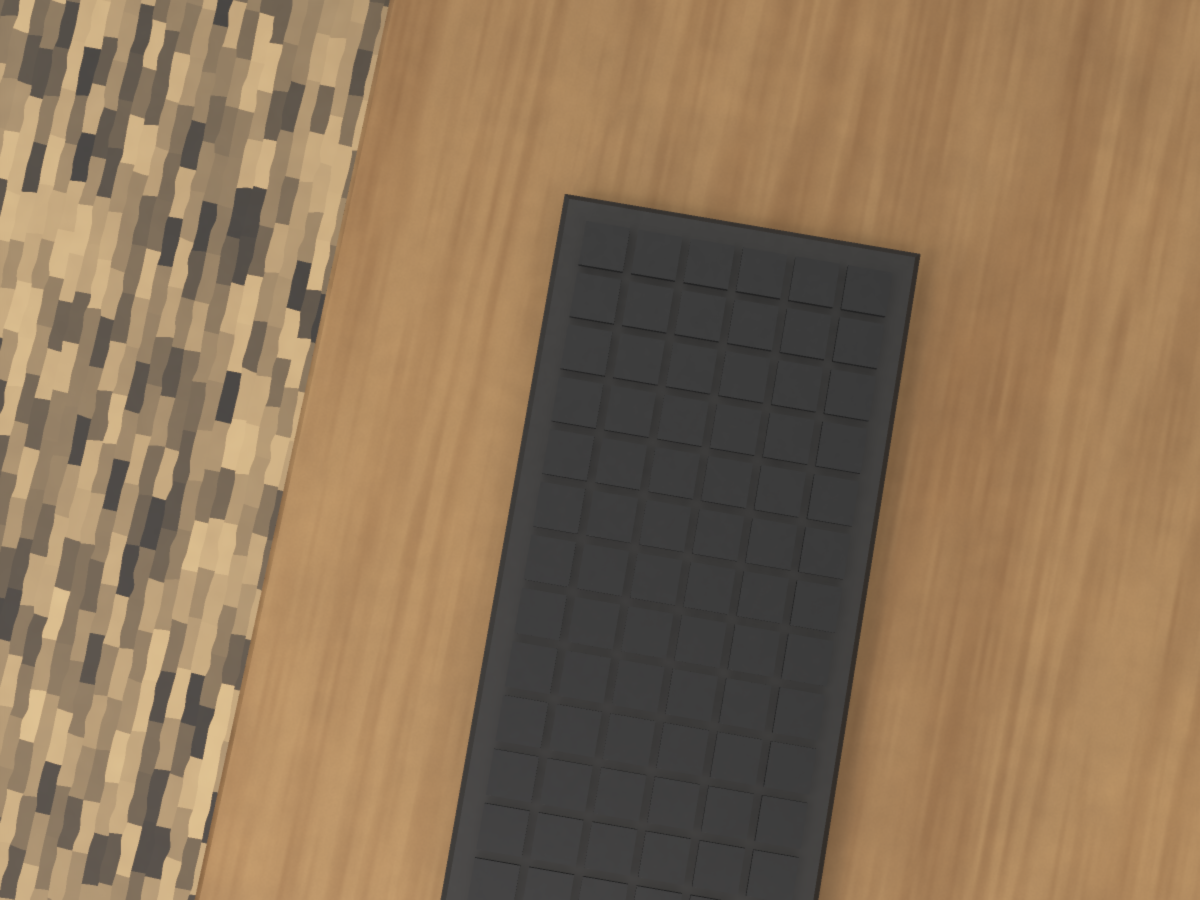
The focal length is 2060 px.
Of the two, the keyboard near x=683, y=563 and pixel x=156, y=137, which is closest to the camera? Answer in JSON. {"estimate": "keyboard near x=683, y=563"}
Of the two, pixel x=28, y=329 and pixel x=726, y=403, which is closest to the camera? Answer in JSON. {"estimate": "pixel x=726, y=403"}
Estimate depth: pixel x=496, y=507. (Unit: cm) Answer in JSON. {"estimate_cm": 74.4}
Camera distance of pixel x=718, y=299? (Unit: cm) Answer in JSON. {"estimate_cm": 73.4}
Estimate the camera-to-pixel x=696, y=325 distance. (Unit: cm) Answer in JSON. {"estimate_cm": 73.3}
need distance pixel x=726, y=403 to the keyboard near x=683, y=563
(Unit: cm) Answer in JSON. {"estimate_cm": 5.9}
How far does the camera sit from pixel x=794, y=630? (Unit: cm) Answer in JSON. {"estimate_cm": 72.6}
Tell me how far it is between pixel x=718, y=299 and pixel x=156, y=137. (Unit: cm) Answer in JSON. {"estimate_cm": 105.6}
